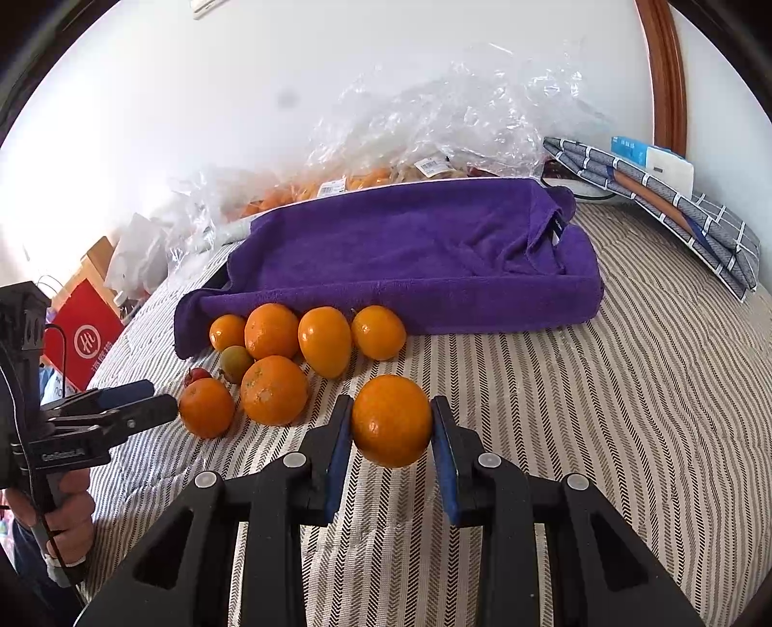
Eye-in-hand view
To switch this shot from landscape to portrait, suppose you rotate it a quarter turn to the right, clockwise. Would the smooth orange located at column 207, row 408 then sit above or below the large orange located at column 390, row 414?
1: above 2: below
1
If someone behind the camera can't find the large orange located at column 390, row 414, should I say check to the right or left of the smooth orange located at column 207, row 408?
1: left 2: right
2
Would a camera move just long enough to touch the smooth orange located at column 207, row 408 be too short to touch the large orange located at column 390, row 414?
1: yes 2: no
2
